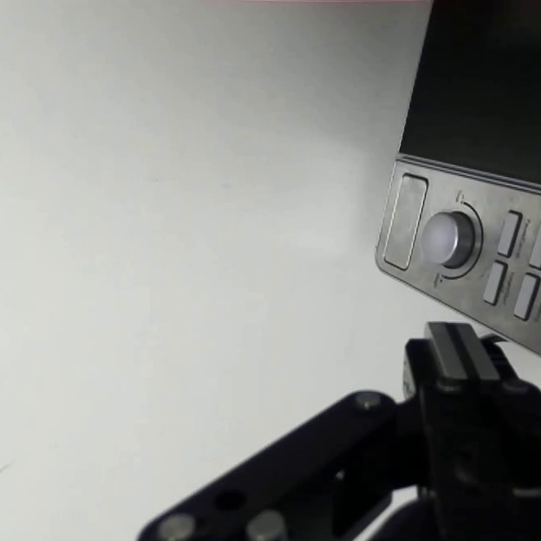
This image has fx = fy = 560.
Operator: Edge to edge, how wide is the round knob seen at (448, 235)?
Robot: 3 cm
